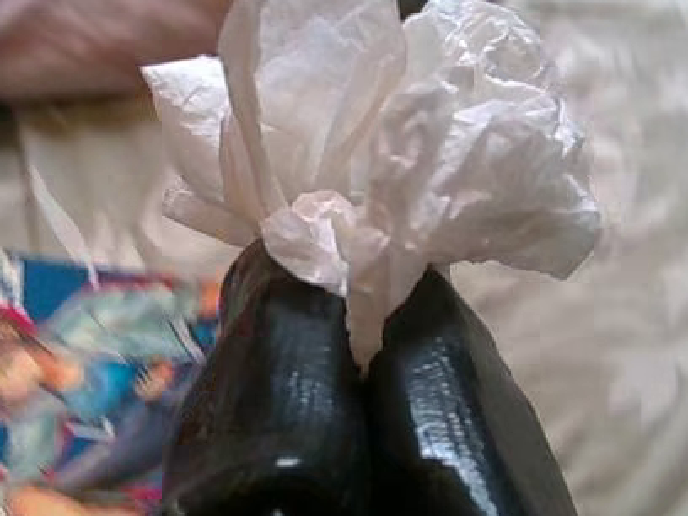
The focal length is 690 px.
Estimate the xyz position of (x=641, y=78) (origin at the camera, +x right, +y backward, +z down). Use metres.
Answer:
(0.161, -0.379, -0.097)

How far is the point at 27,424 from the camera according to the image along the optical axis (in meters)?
0.273

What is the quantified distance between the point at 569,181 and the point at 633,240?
0.284 metres

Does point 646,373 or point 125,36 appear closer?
point 646,373

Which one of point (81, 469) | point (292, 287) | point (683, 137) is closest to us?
point (292, 287)

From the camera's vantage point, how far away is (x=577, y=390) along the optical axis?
29.5cm

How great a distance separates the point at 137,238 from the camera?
1.063 feet

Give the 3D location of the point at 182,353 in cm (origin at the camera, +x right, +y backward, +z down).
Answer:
(-7.0, -29.0, 4.1)

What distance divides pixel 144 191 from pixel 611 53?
10.42 inches

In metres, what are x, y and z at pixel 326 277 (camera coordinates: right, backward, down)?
(-0.002, -0.064, 0.002)

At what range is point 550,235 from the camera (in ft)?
0.242

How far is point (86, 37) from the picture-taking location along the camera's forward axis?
372mm

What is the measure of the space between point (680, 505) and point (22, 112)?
0.370 m

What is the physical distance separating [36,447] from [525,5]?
34.6cm

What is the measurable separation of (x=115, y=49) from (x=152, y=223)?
0.113m

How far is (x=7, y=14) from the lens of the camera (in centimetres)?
35.7

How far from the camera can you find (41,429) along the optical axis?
0.272 meters

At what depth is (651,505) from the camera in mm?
273

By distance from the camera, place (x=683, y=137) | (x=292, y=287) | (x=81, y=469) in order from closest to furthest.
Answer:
1. (x=292, y=287)
2. (x=81, y=469)
3. (x=683, y=137)

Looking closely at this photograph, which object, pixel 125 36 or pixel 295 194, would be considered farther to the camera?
pixel 125 36

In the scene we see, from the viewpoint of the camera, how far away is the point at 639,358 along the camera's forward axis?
30.3 cm

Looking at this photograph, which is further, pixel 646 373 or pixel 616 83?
pixel 616 83

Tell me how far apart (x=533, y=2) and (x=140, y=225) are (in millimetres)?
257
